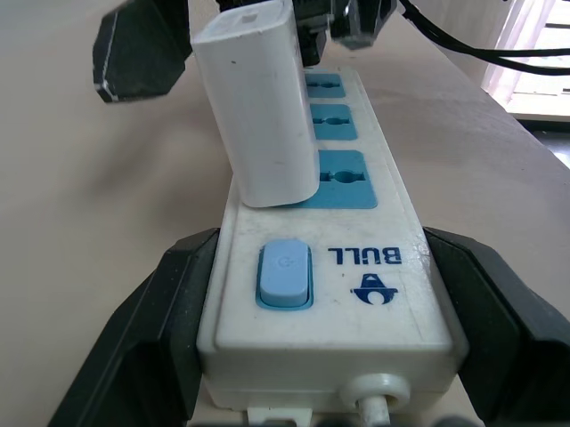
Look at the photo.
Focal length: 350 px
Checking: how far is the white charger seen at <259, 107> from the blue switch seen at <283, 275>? 1.6in
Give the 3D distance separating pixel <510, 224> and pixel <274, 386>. 5.6in
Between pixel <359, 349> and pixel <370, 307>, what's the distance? 0.4in
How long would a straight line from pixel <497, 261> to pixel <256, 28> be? 2.8in
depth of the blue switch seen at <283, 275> 3.2in
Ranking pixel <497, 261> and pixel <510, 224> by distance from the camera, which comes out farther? pixel <510, 224>
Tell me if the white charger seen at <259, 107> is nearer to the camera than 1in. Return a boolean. false
